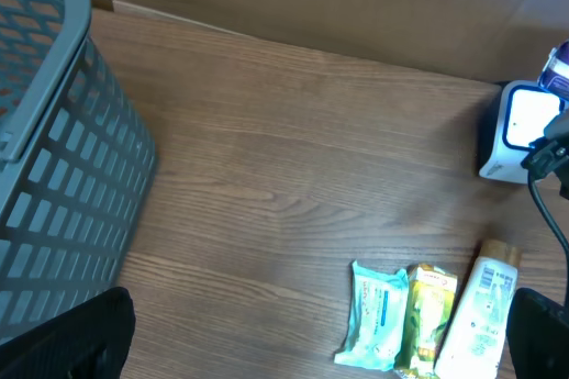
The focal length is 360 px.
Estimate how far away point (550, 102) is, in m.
0.466
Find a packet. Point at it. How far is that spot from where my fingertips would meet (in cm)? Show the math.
Where the fingertips would meet: pixel (310, 308), depth ≈ 9.5 cm
Packet: pixel (380, 289), depth ≈ 44.7 cm
Ahead = object depth − fingertip depth = 44.7 − 9.5 = 35.2 cm
Right of the fingertips ≈ 8.4 cm
Down from the fingertips ≈ 10.0 cm
Total distance = √(ahead² + right² + down²) = √(35.2² + 8.4² + 10.0²) = 37.5 cm
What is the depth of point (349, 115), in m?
0.554
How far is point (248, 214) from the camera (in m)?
0.506
